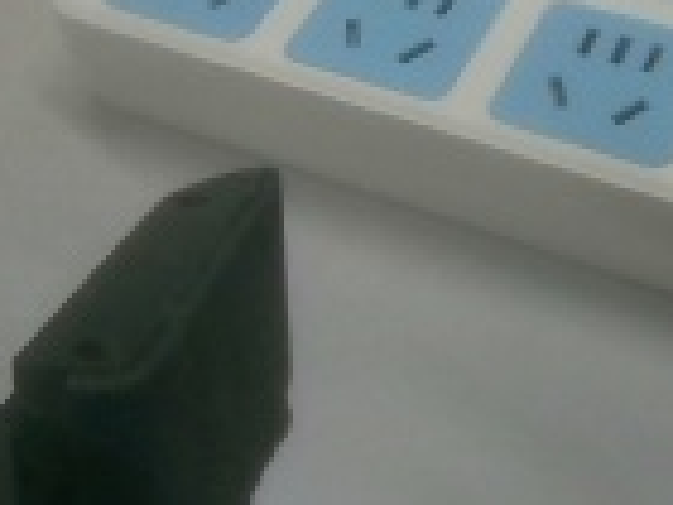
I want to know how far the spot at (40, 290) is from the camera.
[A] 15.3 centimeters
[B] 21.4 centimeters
B
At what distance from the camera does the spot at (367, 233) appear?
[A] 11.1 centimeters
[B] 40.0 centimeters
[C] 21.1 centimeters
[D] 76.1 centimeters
C
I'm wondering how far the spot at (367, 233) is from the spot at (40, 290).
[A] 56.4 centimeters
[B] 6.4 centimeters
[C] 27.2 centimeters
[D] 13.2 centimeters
B
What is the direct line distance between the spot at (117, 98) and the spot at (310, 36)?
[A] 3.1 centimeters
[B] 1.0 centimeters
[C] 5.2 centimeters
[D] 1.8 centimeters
C
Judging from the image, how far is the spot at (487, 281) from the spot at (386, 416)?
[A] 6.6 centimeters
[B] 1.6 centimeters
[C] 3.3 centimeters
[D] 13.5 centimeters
C
